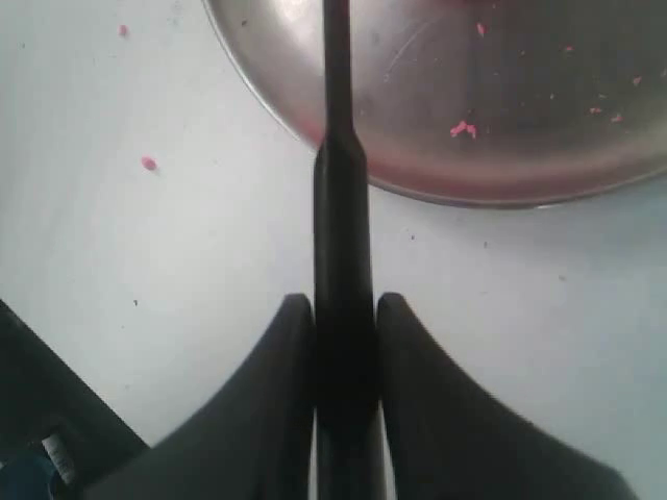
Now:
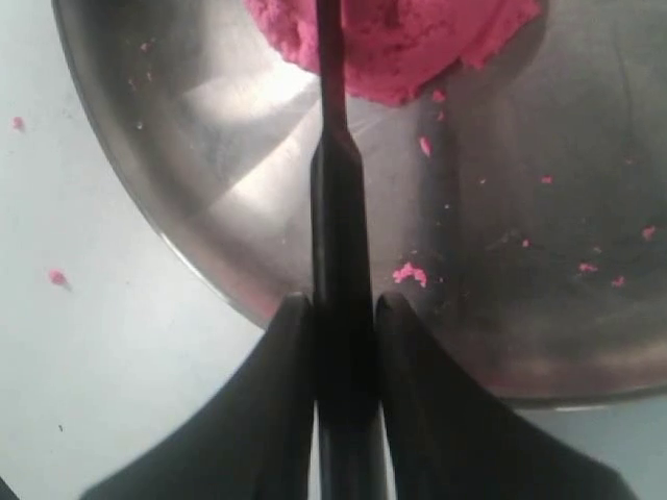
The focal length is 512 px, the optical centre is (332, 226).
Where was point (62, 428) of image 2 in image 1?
[136, 303]
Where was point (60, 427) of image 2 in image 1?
[136, 302]
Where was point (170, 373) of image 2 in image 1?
[250, 236]
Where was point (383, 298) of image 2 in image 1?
on the gripper
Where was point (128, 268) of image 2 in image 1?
[218, 150]
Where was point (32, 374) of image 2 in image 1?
[112, 253]
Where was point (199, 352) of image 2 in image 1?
[279, 216]
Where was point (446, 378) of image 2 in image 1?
on the gripper
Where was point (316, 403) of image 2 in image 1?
on the gripper
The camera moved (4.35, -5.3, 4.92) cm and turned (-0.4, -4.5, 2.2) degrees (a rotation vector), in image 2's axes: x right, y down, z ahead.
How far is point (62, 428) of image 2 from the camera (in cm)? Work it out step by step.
In image 1: (136, 303)
Lens distortion: small
With the camera's turn undone = (136, 303) rotated by (0.4, 4.5, -2.2) degrees = (184, 304)
Disparity in y = 304 - 428 = -124 px
Pixels from centre = 304 - 226 = 78 px
Depth = (focal length · move down - pixels from centre · move ahead) / disparity = (512 · (-5.3) - 78 · 4.92) / (-124) = (-2713.6 - 383.76) / (-124) = -3097.36 / (-124) = 25.0 cm
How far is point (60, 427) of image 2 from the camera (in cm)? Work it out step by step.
In image 1: (136, 302)
Lens distortion: small
With the camera's turn undone = (136, 302) rotated by (0.4, 4.5, -2.2) degrees = (184, 303)
Disparity in x = 184 - 60 = 124 px
Pixels from centre = 184 - 332 = -148 px
Depth = (focal length · move right - pixels from centre · move ahead) / disparity = (512 · 4.35 - (-148) · 4.92) / 124 = (2227.2 - (-728.16)) / 124 = 2955.36 / 124 = 23.8 cm
